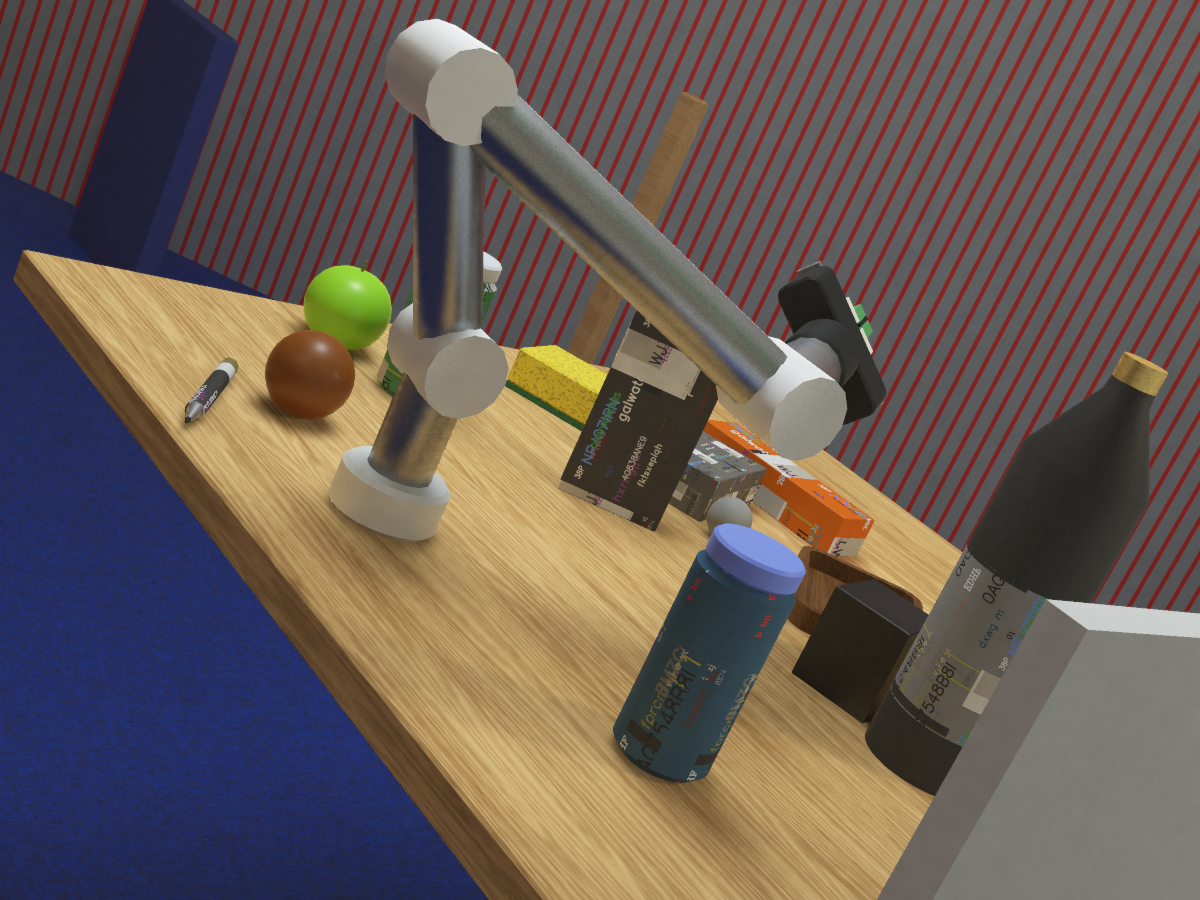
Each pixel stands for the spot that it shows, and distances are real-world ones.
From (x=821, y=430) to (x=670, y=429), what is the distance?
26.2 centimetres

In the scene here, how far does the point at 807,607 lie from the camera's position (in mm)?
1260

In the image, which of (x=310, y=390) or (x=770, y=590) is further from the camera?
(x=310, y=390)

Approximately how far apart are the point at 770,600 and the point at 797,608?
0.368 meters

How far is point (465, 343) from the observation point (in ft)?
3.453

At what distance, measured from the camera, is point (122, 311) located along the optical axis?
1.282 metres

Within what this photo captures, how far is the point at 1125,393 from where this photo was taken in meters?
1.027

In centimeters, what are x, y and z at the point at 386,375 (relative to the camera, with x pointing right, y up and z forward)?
(-17.8, 6.2, 136.3)

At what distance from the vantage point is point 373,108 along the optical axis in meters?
3.834

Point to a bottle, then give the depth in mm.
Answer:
(1020, 565), 1038 mm

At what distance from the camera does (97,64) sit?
390.7 cm

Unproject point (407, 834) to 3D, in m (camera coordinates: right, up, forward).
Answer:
(-0.248, -0.496, 2.106)

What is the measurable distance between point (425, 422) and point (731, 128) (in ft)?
9.080

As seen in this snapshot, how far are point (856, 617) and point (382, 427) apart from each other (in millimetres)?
355

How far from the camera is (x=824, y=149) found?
3703 mm

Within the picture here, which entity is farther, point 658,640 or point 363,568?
point 363,568

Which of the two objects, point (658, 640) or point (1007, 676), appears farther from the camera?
point (658, 640)

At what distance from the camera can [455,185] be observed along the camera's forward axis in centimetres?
100.7
